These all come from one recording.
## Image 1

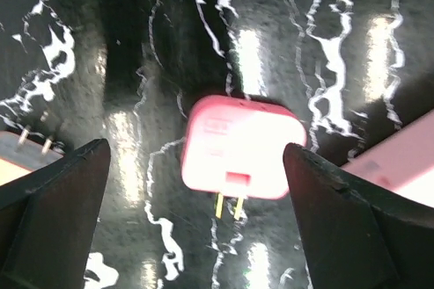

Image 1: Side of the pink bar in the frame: right.
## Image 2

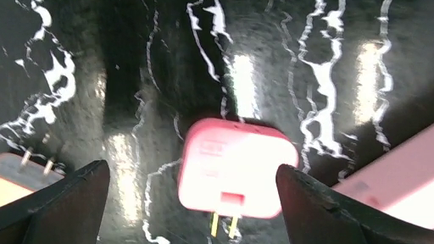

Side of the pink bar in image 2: right.
